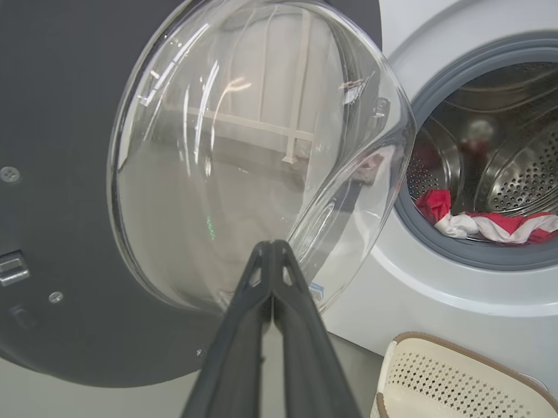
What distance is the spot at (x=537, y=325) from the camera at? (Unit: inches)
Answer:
17.4 in, roughly.
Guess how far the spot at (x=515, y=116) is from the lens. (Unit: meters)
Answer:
The depth is 0.645 m.
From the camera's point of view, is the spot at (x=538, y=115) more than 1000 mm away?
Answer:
no
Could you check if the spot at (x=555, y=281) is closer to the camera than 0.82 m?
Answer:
yes
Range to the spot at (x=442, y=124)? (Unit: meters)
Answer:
Estimated at 0.728 m.
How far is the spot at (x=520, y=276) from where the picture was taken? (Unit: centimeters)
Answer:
It's about 44.9 cm away.
